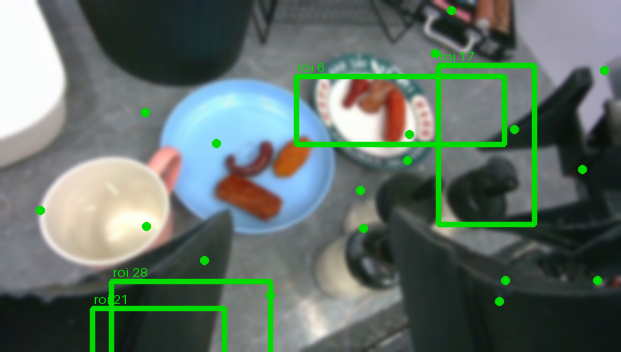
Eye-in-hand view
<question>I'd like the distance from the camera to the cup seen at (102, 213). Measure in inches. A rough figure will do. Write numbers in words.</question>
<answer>Eleven inches.</answer>
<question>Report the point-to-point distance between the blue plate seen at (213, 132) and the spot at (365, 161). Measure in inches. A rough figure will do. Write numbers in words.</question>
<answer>Eight inches.</answer>
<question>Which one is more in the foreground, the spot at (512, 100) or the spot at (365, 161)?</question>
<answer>The spot at (365, 161).</answer>
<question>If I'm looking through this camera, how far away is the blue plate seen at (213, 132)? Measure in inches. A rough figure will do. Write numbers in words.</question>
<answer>Fifteen inches.</answer>
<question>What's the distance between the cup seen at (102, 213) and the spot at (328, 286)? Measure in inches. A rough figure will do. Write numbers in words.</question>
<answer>Nine inches.</answer>
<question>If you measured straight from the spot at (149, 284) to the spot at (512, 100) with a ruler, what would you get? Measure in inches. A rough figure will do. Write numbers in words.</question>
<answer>Twenty-eight inches.</answer>
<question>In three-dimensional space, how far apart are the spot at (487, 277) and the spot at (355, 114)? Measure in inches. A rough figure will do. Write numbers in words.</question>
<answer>Sixteen inches.</answer>
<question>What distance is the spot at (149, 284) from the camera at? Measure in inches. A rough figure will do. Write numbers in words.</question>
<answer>Three inches.</answer>
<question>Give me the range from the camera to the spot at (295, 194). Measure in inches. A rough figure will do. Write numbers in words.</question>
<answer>Fifteen inches.</answer>
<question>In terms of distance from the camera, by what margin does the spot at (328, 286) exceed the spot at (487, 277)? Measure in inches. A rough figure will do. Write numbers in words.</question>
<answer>Ten inches.</answer>
